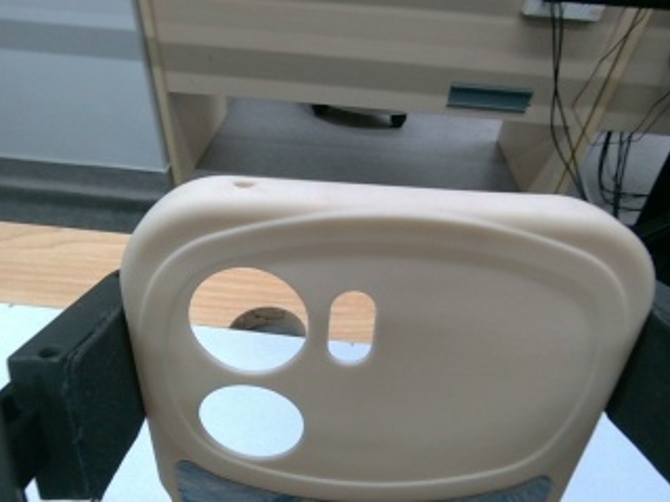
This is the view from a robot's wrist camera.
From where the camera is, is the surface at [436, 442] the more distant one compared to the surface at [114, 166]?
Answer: nope
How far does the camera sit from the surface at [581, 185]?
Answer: Its depth is about 1.357 m.
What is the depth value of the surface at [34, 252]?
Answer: About 0.328 m from the camera.
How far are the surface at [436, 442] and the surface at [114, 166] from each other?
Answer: Approximately 1.530 m.
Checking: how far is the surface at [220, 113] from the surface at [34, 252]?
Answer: I get 1.594 m.
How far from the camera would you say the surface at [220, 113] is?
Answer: 1.805 m, roughly.
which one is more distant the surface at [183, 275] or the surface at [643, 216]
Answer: The surface at [643, 216] is the more distant one.
